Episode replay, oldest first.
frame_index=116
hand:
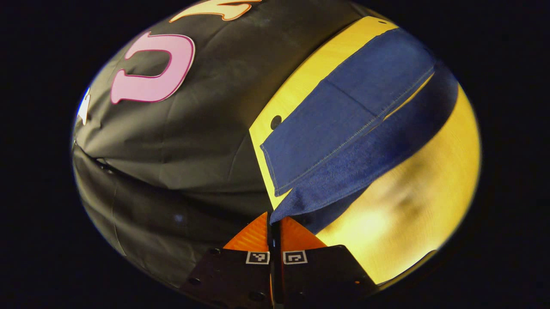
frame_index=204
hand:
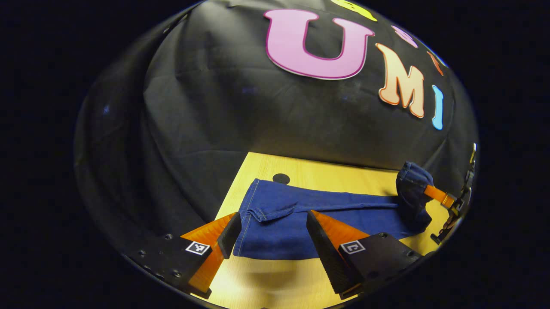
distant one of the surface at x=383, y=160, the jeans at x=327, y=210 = The surface at x=383, y=160.
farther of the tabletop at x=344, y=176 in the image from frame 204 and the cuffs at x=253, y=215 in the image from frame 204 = The tabletop.
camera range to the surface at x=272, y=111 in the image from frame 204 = 401 millimetres.
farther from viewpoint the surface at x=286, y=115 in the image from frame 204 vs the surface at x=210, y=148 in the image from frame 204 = The surface at x=210, y=148 in the image from frame 204.
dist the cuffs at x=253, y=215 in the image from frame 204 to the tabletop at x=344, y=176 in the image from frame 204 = 364 millimetres.
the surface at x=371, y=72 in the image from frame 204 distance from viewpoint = 259 millimetres.
